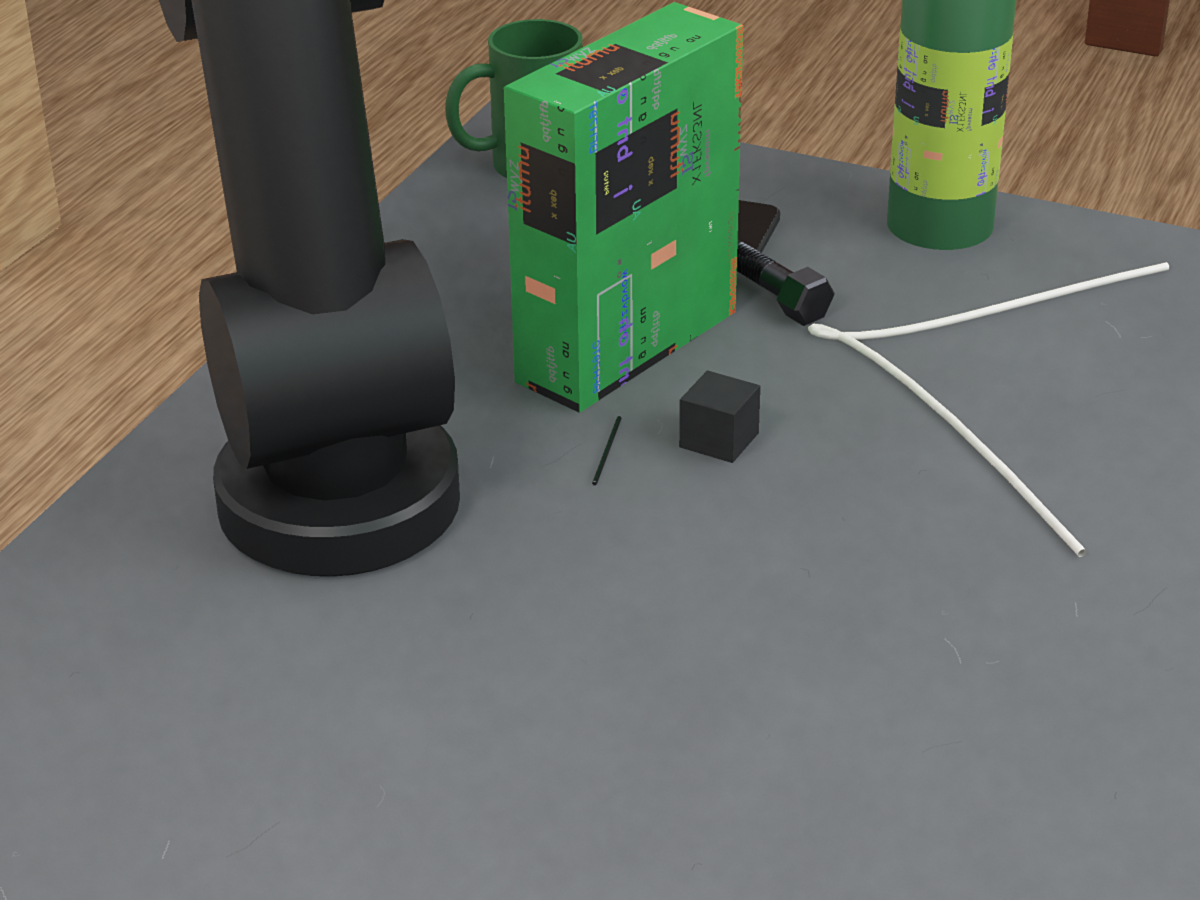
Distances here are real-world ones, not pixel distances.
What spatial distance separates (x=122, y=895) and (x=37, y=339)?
211.5cm

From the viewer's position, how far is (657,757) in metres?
1.181

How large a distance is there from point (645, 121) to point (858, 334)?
226mm

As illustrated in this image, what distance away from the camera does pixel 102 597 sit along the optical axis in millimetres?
1295

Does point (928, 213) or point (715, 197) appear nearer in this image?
point (715, 197)

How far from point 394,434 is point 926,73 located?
0.476 meters

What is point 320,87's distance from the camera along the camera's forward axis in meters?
1.215

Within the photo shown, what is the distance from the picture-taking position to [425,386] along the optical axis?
1274 millimetres

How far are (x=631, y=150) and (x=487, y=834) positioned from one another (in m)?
0.451

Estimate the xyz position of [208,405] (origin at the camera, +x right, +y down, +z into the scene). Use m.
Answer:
(-0.248, -0.028, 1.456)

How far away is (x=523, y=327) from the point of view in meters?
1.443

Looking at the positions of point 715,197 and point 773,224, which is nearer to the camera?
point 715,197

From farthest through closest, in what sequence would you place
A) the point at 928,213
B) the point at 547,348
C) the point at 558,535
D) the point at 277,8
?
the point at 928,213
the point at 547,348
the point at 558,535
the point at 277,8

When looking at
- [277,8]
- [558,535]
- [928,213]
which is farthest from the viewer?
[928,213]

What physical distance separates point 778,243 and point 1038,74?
7.472 ft

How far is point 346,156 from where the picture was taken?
123.5cm

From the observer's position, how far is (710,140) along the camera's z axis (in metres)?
1.443

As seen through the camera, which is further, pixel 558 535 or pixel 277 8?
pixel 558 535

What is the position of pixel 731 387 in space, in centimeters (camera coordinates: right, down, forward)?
(8.0, -3.8, 140.0)

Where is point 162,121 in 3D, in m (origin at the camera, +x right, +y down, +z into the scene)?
(-0.697, -0.523, 3.658)

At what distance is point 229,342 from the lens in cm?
124.4

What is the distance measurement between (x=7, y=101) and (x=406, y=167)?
624mm

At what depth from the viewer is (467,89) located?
374.3 centimetres
